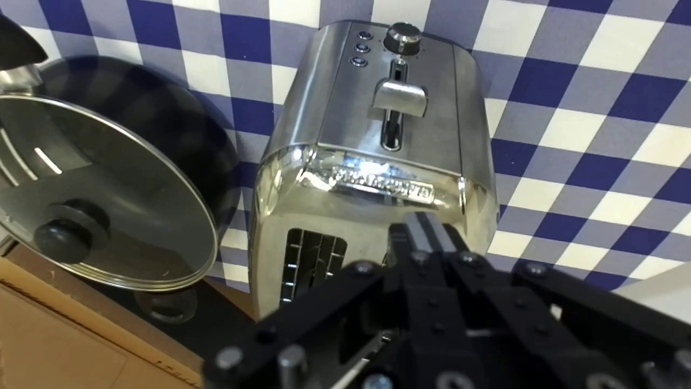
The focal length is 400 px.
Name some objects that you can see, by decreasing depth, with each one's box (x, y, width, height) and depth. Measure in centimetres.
1. brown cardboard box: [0, 285, 192, 104], 72.6 cm
2. brown cardboard box: [0, 240, 202, 147], 68.8 cm
3. glass pot lid: [0, 95, 218, 196], 42.8 cm
4. black cooking pot: [0, 15, 239, 277], 35.1 cm
5. silver metal toaster: [248, 21, 251, 296], 23.3 cm

